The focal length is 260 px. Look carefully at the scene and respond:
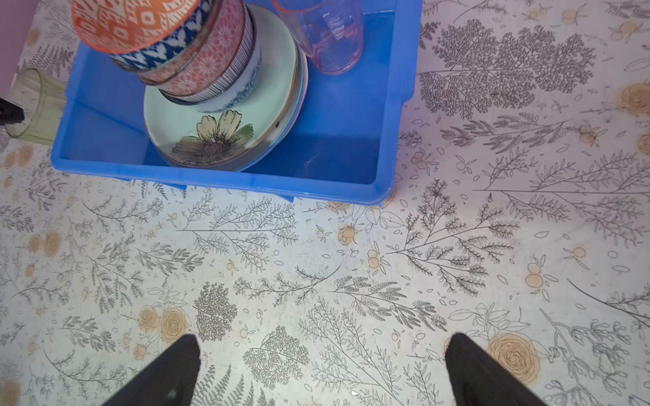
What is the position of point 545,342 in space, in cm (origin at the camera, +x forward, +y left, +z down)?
(22.0, -18.6, 11.0)

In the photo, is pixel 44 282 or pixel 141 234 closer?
pixel 141 234

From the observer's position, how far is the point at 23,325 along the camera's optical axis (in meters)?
0.386

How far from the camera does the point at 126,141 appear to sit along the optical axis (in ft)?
1.125

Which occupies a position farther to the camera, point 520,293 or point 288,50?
point 288,50

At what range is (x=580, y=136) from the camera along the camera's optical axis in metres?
0.239

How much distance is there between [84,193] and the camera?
15.72 inches

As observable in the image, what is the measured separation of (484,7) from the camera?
28.3cm

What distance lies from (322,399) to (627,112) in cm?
37.6

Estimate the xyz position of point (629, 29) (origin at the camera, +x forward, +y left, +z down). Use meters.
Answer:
(0.244, -0.283, -0.151)

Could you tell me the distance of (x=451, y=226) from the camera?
25.4 cm

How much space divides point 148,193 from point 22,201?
10.79 inches

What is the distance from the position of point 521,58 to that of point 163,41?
32.4 centimetres

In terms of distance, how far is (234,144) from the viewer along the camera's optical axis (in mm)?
287

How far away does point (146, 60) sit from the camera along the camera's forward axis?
7.62 inches

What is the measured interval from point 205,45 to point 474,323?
31.5cm

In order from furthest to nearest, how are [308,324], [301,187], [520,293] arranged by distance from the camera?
[308,324]
[520,293]
[301,187]

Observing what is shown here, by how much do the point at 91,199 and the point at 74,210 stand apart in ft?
0.116

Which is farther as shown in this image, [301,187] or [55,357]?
[55,357]

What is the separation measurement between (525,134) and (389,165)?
16.8 cm

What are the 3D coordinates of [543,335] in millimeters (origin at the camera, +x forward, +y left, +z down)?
(221, -185, 106)

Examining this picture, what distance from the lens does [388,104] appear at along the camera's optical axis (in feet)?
0.622

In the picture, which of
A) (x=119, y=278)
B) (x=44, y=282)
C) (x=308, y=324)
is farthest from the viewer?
(x=44, y=282)
